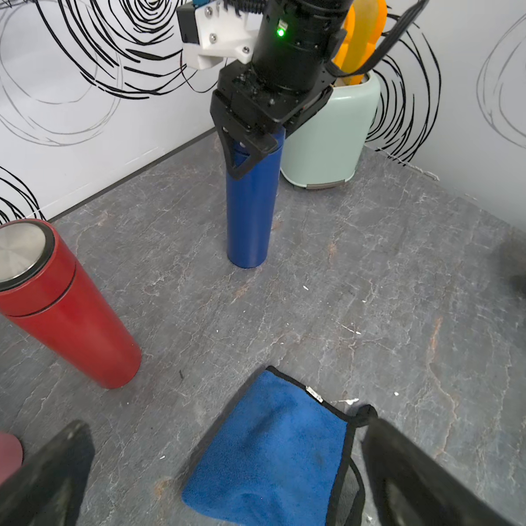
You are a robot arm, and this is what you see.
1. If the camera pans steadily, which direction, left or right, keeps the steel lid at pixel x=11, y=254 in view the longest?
left
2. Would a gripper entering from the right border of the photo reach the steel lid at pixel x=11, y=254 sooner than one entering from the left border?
no
